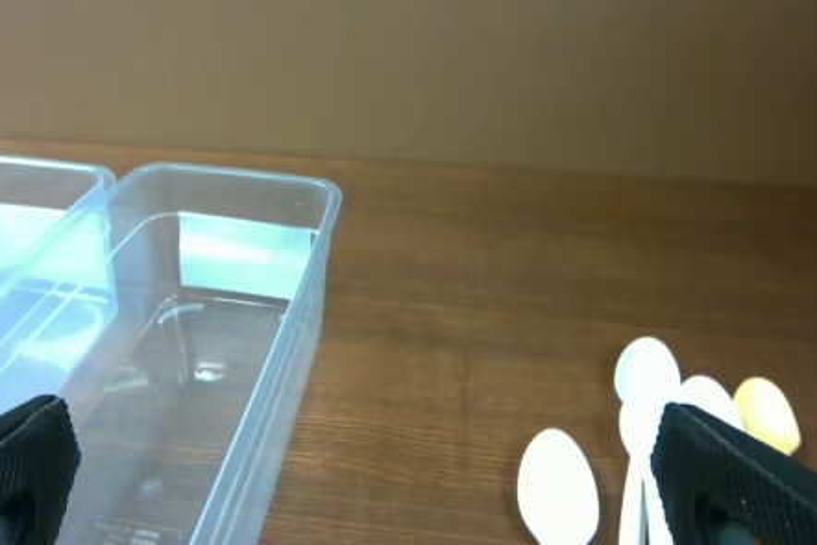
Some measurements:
- How far is the white spoon at pixel (557, 481) displaced sideways from the gripper fingers (millimeters)? A rough figure will do.
- right: 92 mm
- From the wrist camera's point of view, how high or low is the white spoon at pixel (557, 481) relative to the gripper's aim (millimeters)? A rough figure will do.
- down: 166 mm
- Approach-axis distance from fingertips to the white spoon at pixel (557, 481), please. (Unit: millimeters) A rough figure will do.
- about 135 mm
